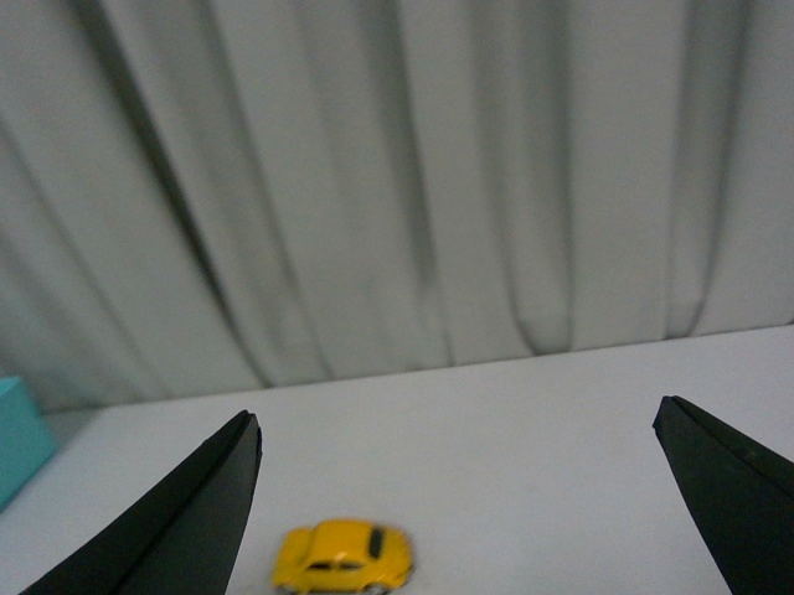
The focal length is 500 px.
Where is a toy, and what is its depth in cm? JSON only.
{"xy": [344, 555], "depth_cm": 35.5}
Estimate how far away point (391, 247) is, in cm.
47.4
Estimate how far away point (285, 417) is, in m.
0.56
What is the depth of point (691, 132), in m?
0.40
